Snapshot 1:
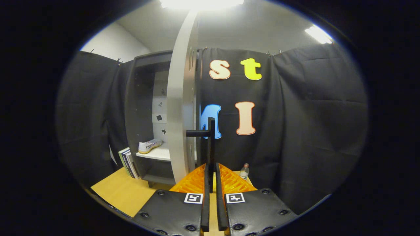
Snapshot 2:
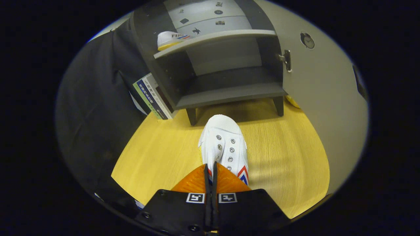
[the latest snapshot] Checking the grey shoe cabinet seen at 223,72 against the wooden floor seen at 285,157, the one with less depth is the wooden floor.
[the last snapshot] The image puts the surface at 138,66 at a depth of 46.7 centimetres.
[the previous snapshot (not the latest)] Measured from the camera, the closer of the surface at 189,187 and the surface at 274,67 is the surface at 189,187.
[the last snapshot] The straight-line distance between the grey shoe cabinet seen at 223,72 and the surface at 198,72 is 13.8 centimetres.
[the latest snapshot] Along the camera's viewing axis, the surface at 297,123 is 27.6 centimetres out.
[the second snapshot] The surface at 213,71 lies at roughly 48.4 centimetres from the camera.
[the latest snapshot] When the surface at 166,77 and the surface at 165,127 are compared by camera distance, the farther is the surface at 165,127.
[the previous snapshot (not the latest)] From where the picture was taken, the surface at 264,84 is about 105.0 centimetres away.
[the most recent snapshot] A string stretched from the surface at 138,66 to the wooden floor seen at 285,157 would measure 87.2 centimetres.
